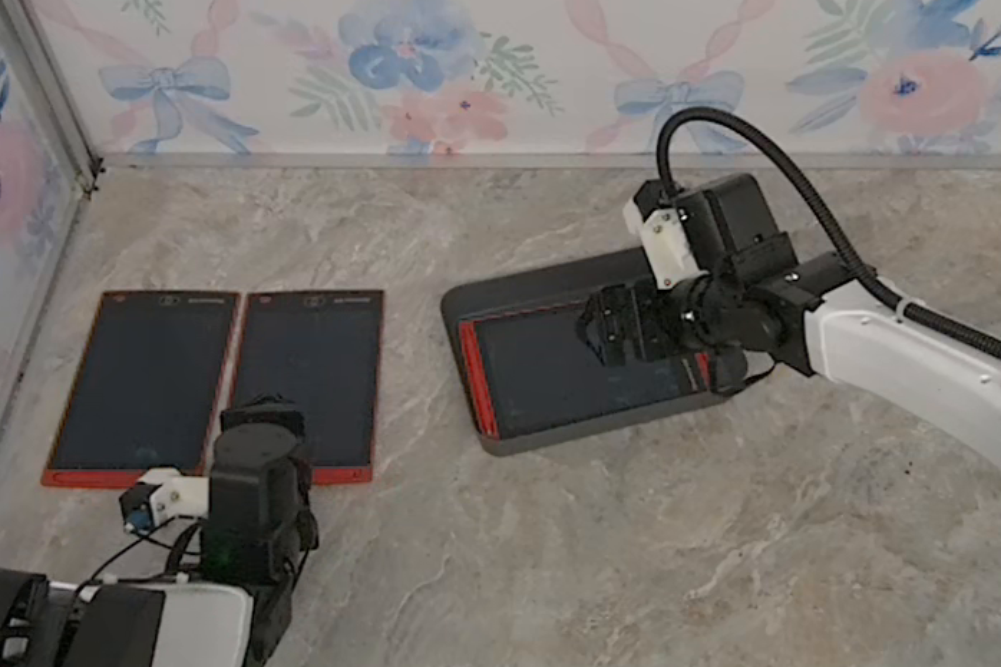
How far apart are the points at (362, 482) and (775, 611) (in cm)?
37.7
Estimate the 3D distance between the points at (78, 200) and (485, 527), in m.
0.66
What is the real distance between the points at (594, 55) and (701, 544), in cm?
52.7
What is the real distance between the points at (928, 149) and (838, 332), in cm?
67.7
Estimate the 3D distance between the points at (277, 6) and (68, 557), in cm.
57.2
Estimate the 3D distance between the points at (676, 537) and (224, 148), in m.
0.69
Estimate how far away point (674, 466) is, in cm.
98.9
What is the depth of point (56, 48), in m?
1.15
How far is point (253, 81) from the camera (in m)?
1.19
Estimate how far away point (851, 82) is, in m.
1.19
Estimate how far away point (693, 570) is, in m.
0.93
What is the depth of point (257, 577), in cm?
73.8
